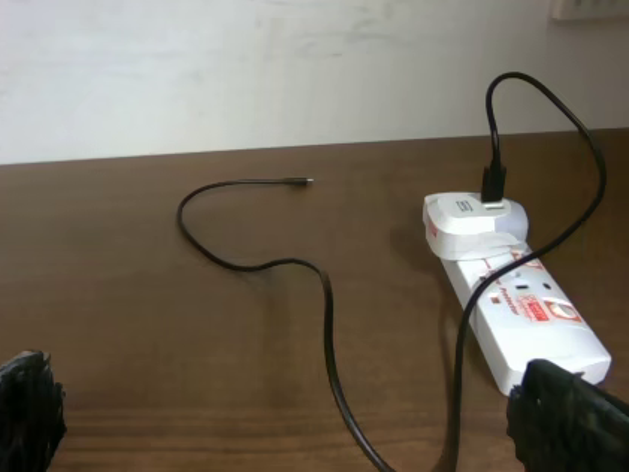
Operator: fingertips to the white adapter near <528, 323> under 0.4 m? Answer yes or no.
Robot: Yes
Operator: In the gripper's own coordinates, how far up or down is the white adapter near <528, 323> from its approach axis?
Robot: Down by 0.122 m
